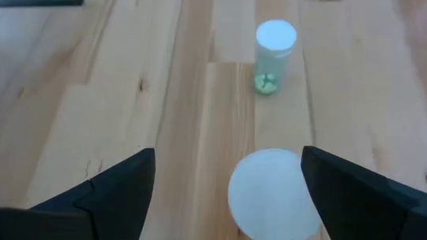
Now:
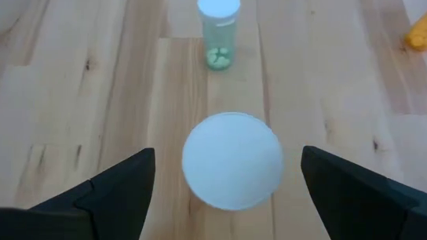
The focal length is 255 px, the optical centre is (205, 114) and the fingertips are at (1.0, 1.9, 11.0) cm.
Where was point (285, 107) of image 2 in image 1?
[331, 135]
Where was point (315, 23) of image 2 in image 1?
[361, 52]
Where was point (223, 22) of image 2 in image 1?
[280, 54]
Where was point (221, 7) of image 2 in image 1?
[279, 40]
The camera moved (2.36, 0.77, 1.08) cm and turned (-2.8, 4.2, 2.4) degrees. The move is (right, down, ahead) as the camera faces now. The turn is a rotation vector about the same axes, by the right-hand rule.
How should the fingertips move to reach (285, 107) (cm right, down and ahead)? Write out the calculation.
Same point in image 1: (331, 135)
Lens distortion: small
Without the rotation = (331, 135) rotated by (2.8, -4.2, -2.4) degrees = (309, 117)
Parallax in x = 309 - 285 = 24 px
Pixels from centre = 309 - 205 = 104 px
Depth = (focal length × move right - pixels from centre × move ahead) / parallax = (255 × 2.36 - 104 × 1.08) / 24 = (601.8 - 112.32) / 24 = 489.48 / 24 = 20.4 cm
Right of the camera = (x - centre x) × depth / focal length = (285 - 205) × 20.4 / 255 = 6.4 cm
Down from the camera = (y - centre y) × depth / focal length = (107 - 114) × 20.4 / 255 = -0.6 cm
From the fingertips = (right, down, depth) - fingertips = (6.4, -0.6, 20.4) - (1.0, 1.9, 11.0) = (5.4, -2.5, 9.4) cm
If I closed now, would that point be between the fingertips? no
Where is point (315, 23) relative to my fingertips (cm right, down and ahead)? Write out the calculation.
Same point in image 1: (361, 52)
Lens distortion: small, but there's too little parallax to triangulate reliably
Estimated depth ≈ 22.6 cm
Right of the camera = (x - centre x) × depth / focal length = (315 - 205) × 22.6 / 255 = 9.7 cm
Down from the camera = (y - centre y) × depth / focal length = (23 - 114) × 22.6 / 255 = -8.1 cm
From the fingertips = (right, down, depth) - fingertips = (9.7, -8.1, 22.6) - (1.0, 1.9, 11.0) = (8.7, -10.0, 11.6) cm
If I closed now, would that point be between the fingertips? no
